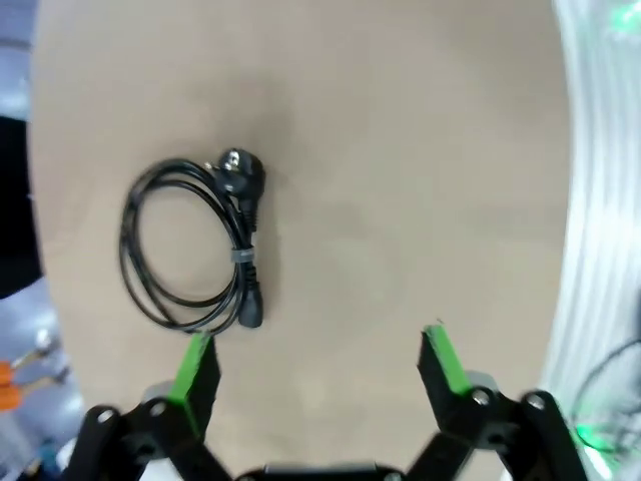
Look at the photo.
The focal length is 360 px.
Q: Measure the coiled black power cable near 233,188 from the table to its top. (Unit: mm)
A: about 37 mm
